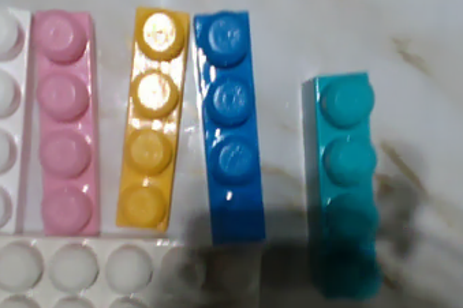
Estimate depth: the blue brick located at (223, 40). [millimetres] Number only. 330
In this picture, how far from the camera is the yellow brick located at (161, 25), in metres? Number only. 0.344
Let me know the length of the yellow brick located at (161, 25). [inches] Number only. 4.8
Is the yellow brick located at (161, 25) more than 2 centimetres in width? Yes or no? Yes
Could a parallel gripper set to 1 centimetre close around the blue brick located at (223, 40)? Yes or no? No
